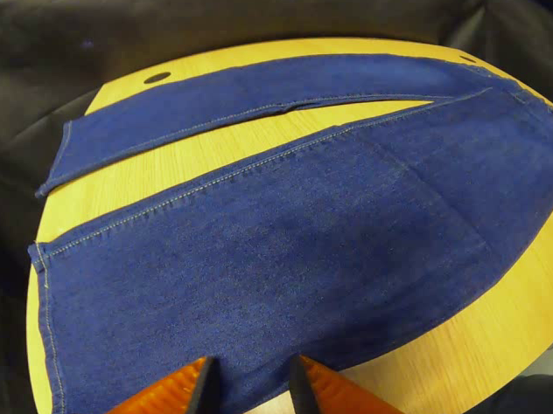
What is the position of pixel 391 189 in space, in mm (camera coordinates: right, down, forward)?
(82, -17, 189)

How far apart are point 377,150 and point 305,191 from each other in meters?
0.08

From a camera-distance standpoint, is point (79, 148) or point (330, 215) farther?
point (79, 148)

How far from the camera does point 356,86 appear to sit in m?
0.31

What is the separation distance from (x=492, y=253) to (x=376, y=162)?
4.58 inches

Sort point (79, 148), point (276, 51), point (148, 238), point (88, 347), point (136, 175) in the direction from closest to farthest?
point (88, 347)
point (148, 238)
point (136, 175)
point (79, 148)
point (276, 51)

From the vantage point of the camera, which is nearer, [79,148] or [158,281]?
[158,281]

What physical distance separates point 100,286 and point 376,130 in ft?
0.87

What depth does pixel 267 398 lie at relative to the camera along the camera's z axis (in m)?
0.10

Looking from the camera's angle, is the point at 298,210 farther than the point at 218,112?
No

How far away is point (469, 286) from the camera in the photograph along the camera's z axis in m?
0.13

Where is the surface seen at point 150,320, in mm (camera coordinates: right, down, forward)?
(-72, 71, 134)

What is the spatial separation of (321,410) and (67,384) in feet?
0.50

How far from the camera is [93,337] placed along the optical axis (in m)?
0.12

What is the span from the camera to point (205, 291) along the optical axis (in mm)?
146

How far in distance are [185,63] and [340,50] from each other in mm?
305

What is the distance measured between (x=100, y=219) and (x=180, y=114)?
0.537ft

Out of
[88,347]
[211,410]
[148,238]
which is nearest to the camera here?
[211,410]

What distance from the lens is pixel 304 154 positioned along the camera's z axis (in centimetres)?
22.0

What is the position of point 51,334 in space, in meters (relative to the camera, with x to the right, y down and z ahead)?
(-0.154, 0.090, 0.124)

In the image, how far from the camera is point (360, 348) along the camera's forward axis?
0.391 feet

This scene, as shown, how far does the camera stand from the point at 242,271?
0.15 metres

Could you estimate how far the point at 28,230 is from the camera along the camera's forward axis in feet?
1.71
